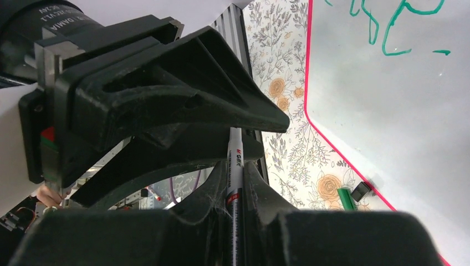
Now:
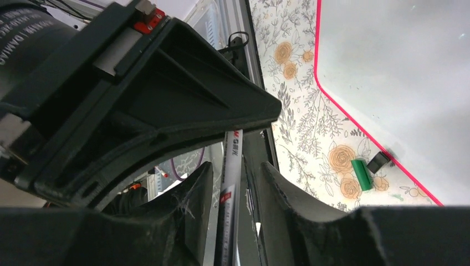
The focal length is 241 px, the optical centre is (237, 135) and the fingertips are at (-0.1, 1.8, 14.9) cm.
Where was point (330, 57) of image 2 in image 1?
[317, 96]
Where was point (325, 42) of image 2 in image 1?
[313, 83]
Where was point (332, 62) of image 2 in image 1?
[320, 100]
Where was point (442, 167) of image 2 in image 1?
[420, 198]
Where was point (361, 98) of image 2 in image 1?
[346, 132]
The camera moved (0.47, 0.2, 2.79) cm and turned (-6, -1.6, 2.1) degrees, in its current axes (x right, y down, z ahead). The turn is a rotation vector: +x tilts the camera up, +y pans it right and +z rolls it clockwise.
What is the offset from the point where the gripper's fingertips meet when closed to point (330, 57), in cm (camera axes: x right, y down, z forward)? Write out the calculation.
In image 1: (317, 96)
Lens distortion: small
Without the rotation = (317, 96) rotated by (6, 1.6, -2.1) degrees = (325, 66)
Disparity in y = 66 - 57 = 9 px, too small to triangulate
Estimated depth: about 28.1 cm
Right of the camera = (x - centre x) * depth / focal length = (330 - 237) * 28.1 / 241 = 10.8 cm
Down from the camera = (y - centre y) * depth / focal length = (57 - 135) * 28.1 / 241 = -9.1 cm
From the fingertips = (right, down, depth) - fingertips = (10.8, -9.1, 28.1) - (-0.1, 1.8, 14.9) = (10.9, -10.9, 13.2) cm
Between the fingers? no
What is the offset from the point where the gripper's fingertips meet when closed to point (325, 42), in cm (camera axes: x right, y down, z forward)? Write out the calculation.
In image 1: (313, 83)
Lens distortion: small
Without the rotation = (313, 83) rotated by (6, 1.6, -2.1) degrees = (320, 52)
Disparity in y = 52 - 42 = 10 px
Pixels from centre = 52 - 135 = -83 px
Depth = (focal length * move down - pixels from centre * move ahead) / disparity = (241 * 0.2 - (-83) * 2.79) / 10 = (48.2 - (-231.57)) / 10 = 279.77 / 10 = 28.0 cm
Right of the camera: about 10.4 cm
Down from the camera: about -10.9 cm
From the fingertips = (right, down, depth) - fingertips = (10.4, -10.9, 28.0) - (-0.1, 1.8, 14.9) = (10.5, -12.7, 13.1) cm
Between the fingers? no
